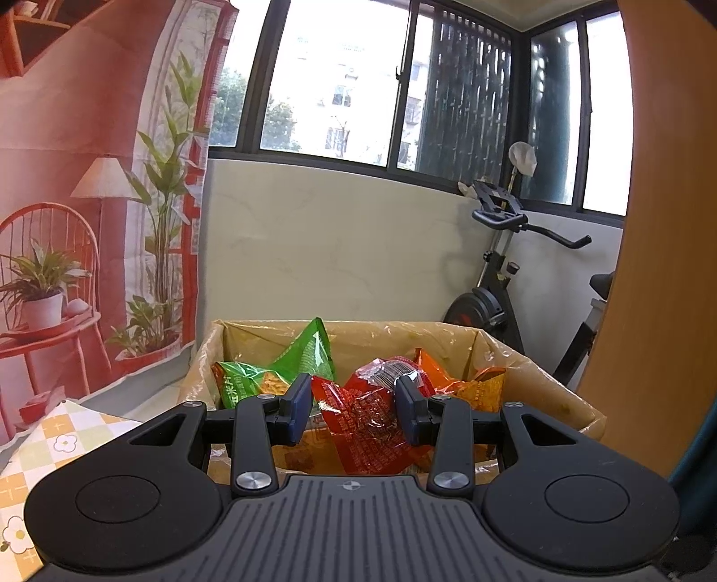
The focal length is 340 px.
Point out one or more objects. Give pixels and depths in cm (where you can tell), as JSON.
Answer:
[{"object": "wooden panel", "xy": [663, 223]}, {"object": "printed red backdrop", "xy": [90, 178], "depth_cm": 68.6}, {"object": "crinkled red snack bag", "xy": [368, 430], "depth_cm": 14.8}, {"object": "open cardboard box", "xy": [529, 358]}, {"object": "exercise bike", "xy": [498, 291], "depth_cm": 132.5}]

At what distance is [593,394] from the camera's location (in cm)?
51.6

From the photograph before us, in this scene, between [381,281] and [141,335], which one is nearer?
[141,335]

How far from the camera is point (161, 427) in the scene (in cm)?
7.9

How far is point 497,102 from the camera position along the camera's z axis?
1652 mm

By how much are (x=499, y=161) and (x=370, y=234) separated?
0.978 m

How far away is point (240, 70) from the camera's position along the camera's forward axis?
1.349 meters

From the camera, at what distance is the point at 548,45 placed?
133.6 cm

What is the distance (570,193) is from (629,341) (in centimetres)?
126.9

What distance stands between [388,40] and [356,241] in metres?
1.179

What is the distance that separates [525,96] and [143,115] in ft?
6.625

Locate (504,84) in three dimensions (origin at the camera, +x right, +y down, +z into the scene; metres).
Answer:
(0.962, -1.365, 1.618)

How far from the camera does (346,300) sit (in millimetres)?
1674

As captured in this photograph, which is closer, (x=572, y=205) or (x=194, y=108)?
(x=194, y=108)

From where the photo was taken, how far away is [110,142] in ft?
2.331

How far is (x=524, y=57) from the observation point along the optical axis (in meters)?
1.498

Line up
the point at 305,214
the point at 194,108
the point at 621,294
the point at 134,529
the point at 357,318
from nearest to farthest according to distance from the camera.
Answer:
the point at 134,529 → the point at 621,294 → the point at 194,108 → the point at 305,214 → the point at 357,318

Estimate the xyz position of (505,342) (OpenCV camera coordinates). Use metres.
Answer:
(0.631, 0.166, 1.268)
